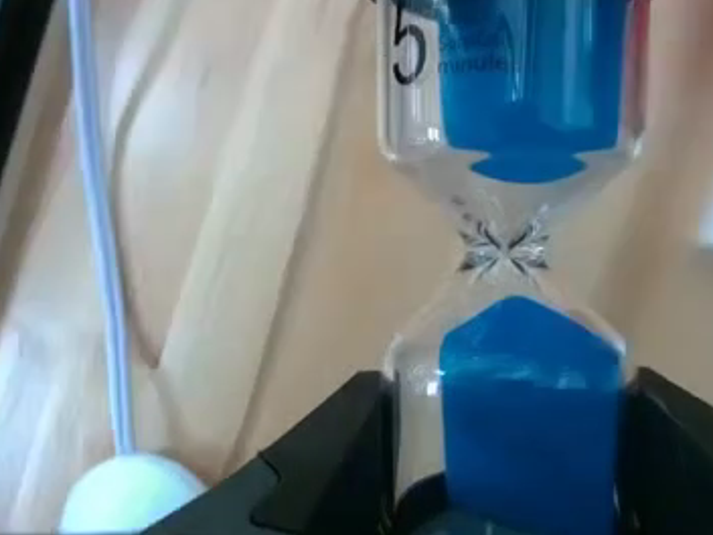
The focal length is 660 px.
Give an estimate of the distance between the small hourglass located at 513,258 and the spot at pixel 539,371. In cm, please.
1.8 cm.
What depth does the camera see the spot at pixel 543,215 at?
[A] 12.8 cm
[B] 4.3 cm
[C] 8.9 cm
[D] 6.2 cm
[C]
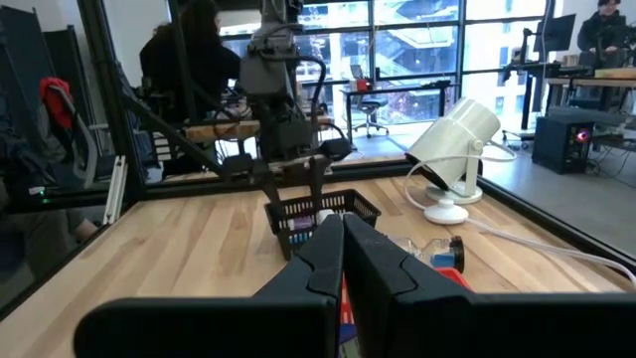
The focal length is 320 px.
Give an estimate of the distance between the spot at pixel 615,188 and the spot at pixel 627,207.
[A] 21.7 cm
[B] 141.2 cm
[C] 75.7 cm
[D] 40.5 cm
[D]
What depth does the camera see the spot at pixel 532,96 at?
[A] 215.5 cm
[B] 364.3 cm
[B]
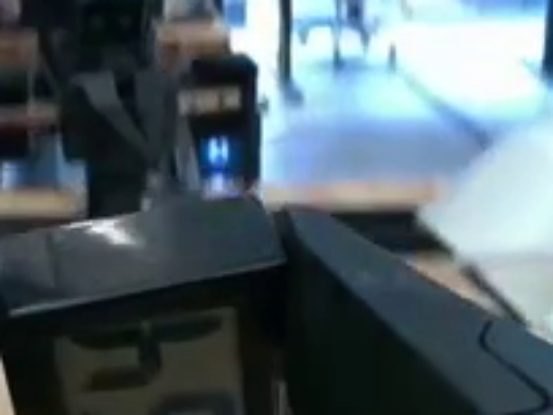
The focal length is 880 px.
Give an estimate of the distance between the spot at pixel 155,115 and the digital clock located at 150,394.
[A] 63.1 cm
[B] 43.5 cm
[B]
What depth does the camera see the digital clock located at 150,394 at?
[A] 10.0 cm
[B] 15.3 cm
[A]
